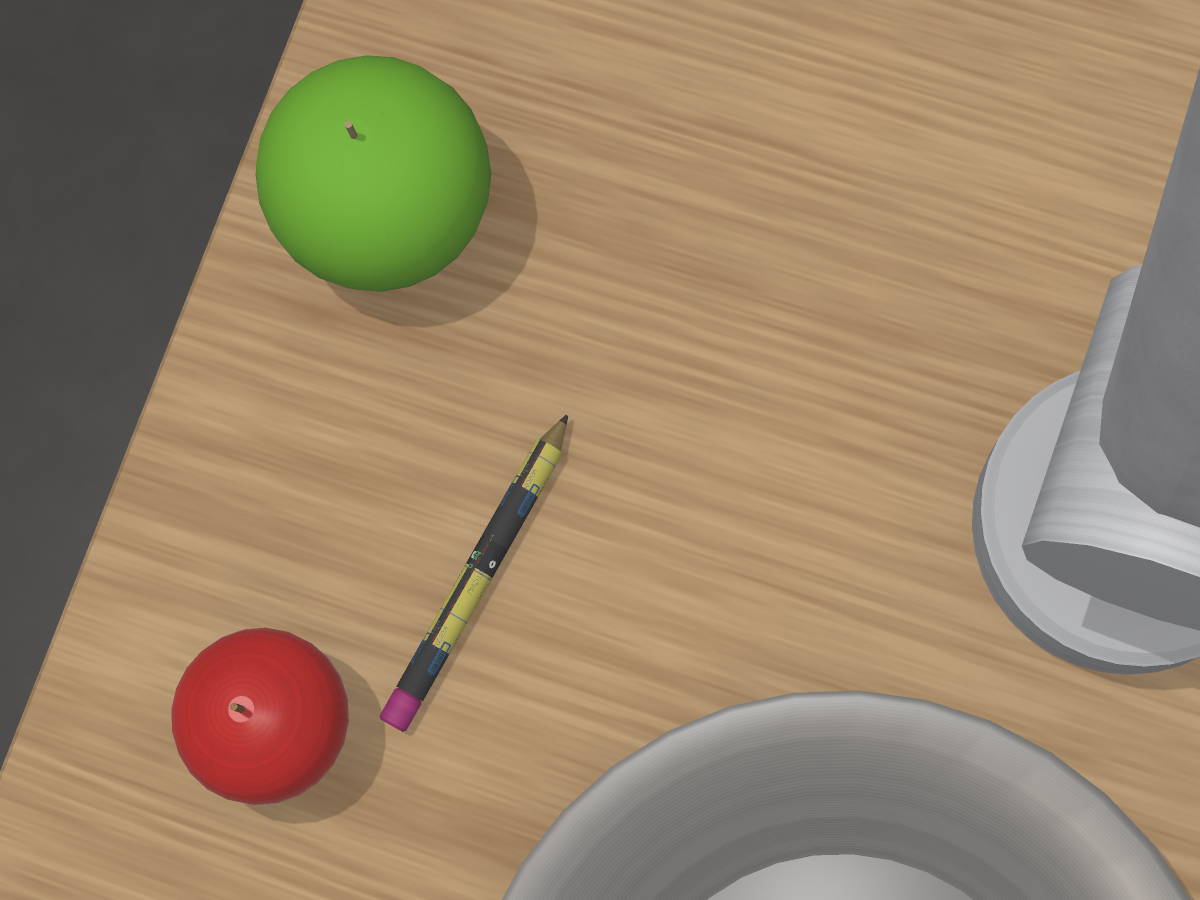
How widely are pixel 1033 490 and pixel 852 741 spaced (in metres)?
0.105

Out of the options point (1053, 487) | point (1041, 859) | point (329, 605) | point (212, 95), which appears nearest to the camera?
point (1053, 487)

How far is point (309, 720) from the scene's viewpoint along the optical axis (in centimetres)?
66.1

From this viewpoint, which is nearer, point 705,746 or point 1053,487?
point 1053,487

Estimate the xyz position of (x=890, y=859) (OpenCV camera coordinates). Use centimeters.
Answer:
(9.9, 13.9, 68.2)

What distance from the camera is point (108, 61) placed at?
69.27 inches

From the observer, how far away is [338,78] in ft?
2.243

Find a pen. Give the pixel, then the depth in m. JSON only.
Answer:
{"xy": [474, 578], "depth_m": 0.705}

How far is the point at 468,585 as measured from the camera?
70.4cm

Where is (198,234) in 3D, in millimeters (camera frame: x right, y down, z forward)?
(-345, -185, 1720)

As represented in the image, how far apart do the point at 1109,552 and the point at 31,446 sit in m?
1.299

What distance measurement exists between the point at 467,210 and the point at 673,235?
0.282 feet

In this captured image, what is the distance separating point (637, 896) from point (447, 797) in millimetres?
75

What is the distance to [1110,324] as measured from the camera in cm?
58.1

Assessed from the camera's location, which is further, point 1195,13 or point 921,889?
point 1195,13

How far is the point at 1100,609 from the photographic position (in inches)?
26.14

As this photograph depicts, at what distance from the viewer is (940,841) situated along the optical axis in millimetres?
678

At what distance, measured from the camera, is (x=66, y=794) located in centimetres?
70.9
